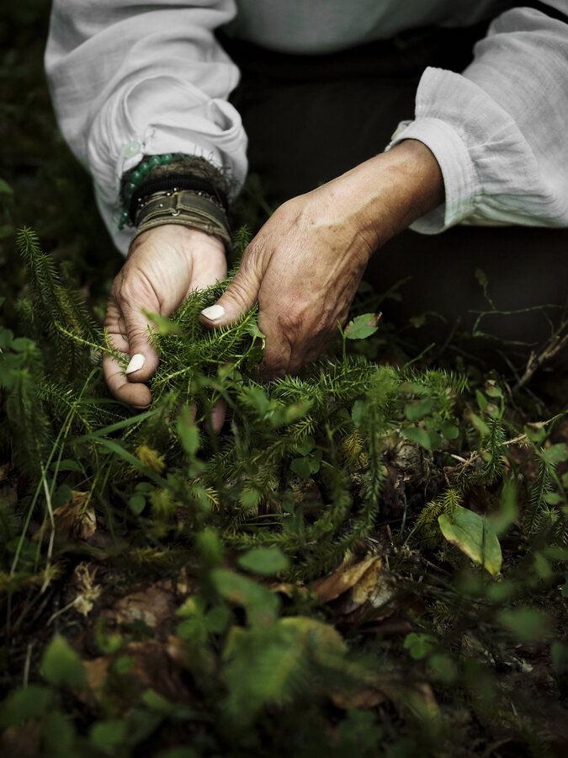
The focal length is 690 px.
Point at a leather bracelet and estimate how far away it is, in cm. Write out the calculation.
Pixel: (183, 213)
Edge pixels: (139, 209), (225, 218)
Size in pixels = √((225 - 139)² + (218 - 209)²) = 86 px
Real size ≈ 6.5 cm
Distance = focal length · real size / size in pixels = 690 · 6.5 / 86 = 52.2 cm
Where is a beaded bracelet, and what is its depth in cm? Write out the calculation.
Pixel: (140, 178)
Edge pixels: (119, 228), (167, 152)
Size in pixels = √((167 - 119)² + (228 - 152)²) = 90 px
Real size ≈ 6.8 cm
Distance = focal length · real size / size in pixels = 690 · 6.8 / 90 = 52.1 cm
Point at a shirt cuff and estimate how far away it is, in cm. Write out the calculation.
Pixel: (449, 169)
Edge pixels: (431, 118), (456, 223)
Size in pixels = √((456 - 431)² + (223 - 118)²) = 108 px
Real size ≈ 7.7 cm
Distance = focal length · real size / size in pixels = 690 · 7.7 / 108 = 49.2 cm
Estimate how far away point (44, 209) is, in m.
0.69
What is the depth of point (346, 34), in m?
0.60
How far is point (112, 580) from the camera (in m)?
0.38
